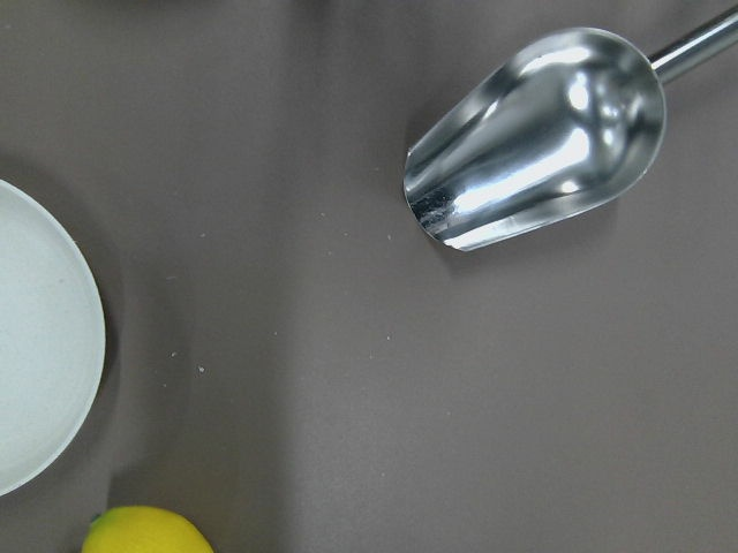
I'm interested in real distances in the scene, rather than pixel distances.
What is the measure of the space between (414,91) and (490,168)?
70 mm

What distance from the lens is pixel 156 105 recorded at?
326mm

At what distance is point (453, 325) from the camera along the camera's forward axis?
33.7 centimetres

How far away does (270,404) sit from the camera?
33.6cm

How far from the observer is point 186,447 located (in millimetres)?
336

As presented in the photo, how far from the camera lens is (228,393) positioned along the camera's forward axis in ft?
1.100

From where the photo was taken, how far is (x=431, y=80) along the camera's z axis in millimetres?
331

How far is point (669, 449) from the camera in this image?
1.131ft

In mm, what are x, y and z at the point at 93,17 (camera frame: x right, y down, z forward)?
(-168, -157, 323)

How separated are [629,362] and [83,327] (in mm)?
343

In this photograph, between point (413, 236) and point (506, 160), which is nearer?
point (506, 160)

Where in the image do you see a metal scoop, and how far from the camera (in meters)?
[537,138], 0.310 meters

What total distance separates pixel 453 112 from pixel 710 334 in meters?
0.219

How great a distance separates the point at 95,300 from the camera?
31.9 centimetres

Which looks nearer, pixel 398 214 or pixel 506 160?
pixel 506 160

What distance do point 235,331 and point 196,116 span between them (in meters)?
0.134

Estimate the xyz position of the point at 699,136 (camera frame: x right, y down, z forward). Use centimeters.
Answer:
(20.9, -8.8, 33.7)
